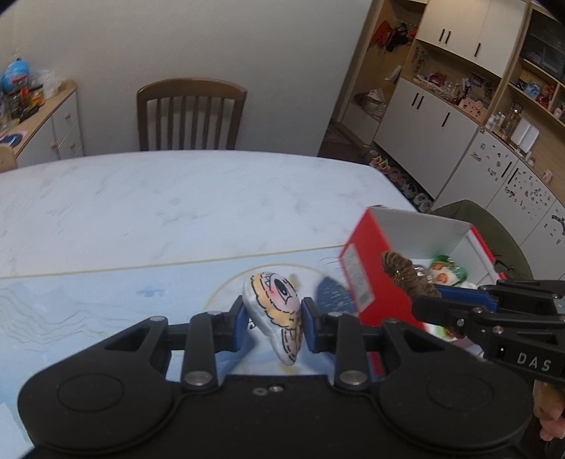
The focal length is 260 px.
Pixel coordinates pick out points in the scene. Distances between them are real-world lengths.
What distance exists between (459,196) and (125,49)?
2336 mm

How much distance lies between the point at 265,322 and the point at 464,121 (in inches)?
89.10

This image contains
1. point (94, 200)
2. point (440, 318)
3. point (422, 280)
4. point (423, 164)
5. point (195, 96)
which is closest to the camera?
point (440, 318)

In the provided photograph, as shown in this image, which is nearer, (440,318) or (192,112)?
(440,318)

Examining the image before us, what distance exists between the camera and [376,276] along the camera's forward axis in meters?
0.32

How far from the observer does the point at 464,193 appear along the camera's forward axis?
1.68 m

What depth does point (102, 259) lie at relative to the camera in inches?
12.32

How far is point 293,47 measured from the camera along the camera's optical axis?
3.151ft

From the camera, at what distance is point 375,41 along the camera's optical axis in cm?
218.2

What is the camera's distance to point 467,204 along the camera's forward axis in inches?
29.49

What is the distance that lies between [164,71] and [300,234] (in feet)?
3.15

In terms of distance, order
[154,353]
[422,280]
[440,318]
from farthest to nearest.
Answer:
[422,280] → [440,318] → [154,353]

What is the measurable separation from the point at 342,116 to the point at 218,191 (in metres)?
2.98

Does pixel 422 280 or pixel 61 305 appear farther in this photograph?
pixel 61 305

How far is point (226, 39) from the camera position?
846 millimetres

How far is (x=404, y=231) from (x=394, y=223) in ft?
0.12

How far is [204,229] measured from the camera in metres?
0.40

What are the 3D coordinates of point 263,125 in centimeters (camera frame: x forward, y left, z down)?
(124.1, 7.5, -58.3)

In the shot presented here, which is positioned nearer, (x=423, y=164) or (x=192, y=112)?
(x=192, y=112)

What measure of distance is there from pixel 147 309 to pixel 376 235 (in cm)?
30.6

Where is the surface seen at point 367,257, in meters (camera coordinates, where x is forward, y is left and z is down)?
(0.347, -0.122, 0.022)

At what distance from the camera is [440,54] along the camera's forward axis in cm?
167.4

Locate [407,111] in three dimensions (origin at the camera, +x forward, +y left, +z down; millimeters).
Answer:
(2044, -1213, -1215)
